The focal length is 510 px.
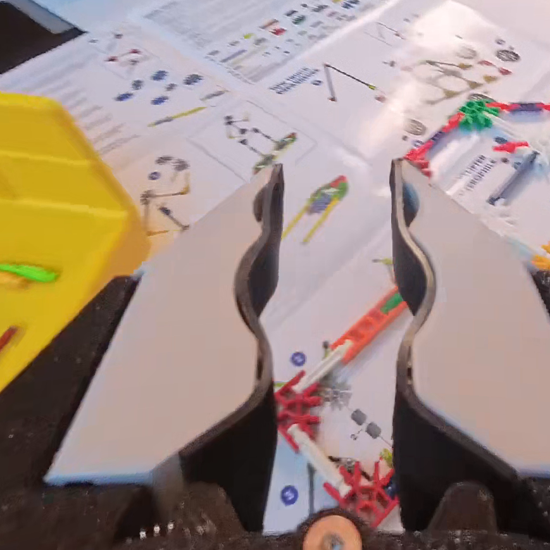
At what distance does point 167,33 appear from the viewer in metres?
0.391

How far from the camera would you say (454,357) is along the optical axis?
0.076m

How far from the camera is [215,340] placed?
0.278 ft

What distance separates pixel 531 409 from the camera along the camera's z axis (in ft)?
0.223

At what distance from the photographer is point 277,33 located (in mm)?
382

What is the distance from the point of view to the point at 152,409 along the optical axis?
0.075 meters

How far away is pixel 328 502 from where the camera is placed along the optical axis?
0.202 meters

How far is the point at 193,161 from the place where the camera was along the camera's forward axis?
1.019ft
